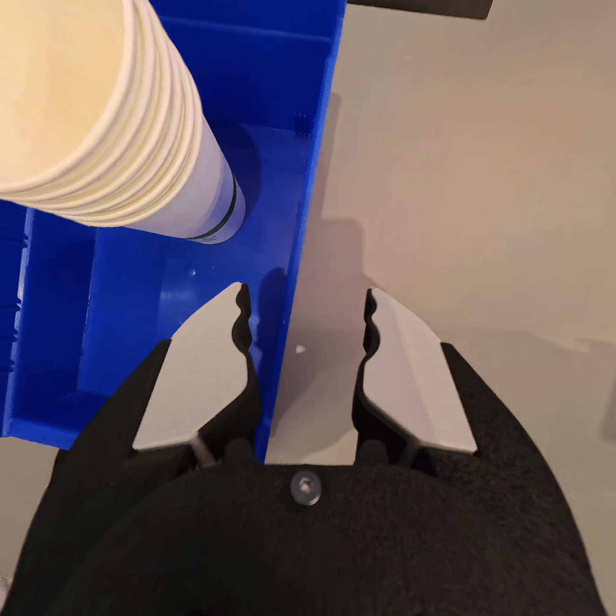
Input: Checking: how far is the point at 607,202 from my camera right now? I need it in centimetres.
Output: The camera is 20.4 centimetres from the point at 607,202.
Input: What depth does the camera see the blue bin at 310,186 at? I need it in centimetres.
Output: 12.0 centimetres.
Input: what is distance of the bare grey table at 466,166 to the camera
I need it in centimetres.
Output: That's 21.1 centimetres.
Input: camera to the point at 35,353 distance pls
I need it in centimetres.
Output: Around 20.3 centimetres.
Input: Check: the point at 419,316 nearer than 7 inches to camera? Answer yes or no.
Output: no
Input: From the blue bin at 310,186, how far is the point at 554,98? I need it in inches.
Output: That's roughly 9.3 inches.
